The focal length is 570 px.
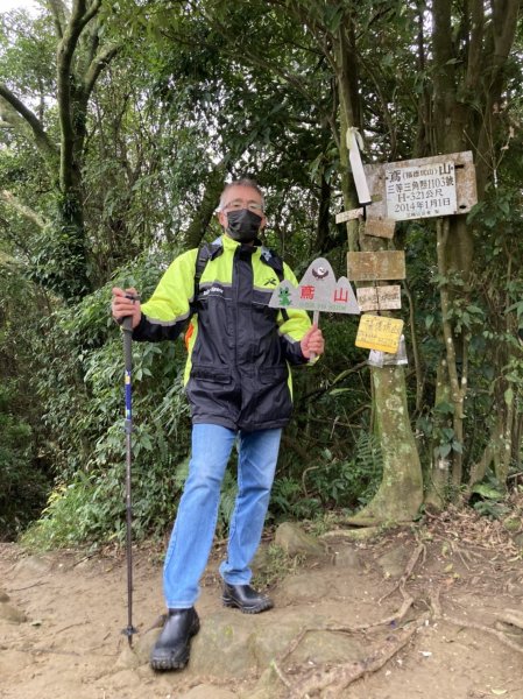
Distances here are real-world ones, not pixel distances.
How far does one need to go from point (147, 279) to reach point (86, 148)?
5.85 meters

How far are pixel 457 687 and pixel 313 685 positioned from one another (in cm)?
60

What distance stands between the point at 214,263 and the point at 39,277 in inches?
260

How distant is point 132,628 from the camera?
2.88m

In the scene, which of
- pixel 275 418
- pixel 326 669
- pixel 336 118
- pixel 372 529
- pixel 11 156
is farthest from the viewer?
pixel 11 156

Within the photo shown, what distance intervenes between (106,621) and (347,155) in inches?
135

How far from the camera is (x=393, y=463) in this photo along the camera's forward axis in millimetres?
3891

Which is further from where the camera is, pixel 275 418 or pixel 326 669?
pixel 275 418

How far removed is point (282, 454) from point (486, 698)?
8.56 feet

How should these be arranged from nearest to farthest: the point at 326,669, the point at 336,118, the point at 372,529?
the point at 326,669, the point at 372,529, the point at 336,118

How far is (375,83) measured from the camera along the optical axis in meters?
4.30

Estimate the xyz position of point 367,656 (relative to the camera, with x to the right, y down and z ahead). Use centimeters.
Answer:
(48, 138, 254)

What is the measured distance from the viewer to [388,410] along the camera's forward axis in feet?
12.8

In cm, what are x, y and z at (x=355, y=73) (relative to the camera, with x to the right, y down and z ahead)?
(68, -198, 407)

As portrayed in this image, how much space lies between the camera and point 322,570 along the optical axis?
11.5 ft

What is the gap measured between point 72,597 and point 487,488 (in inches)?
117

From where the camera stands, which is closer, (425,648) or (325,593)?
(425,648)

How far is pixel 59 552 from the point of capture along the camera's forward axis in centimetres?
476

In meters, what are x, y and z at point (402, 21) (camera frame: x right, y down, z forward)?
(0.88, -2.06, 3.55)

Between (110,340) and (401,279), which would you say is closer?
(401,279)

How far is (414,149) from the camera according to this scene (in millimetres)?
4301

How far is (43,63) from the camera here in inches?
422

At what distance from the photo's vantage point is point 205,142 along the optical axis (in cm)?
579
